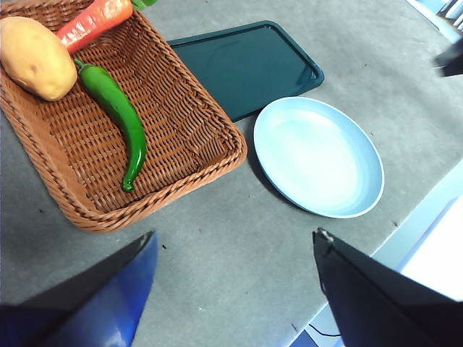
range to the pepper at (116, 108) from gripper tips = 29 centimeters
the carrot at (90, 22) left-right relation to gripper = Left
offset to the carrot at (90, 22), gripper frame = 17 centimeters left, 10 centimeters up and 31 centimeters forward
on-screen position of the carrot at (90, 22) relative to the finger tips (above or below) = Above
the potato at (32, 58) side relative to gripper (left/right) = Left
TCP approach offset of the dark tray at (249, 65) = 44 centimeters
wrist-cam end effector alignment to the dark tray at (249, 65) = 2 centimeters right and 5 centimeters up
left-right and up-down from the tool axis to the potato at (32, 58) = 20 centimeters left and 6 centimeters up
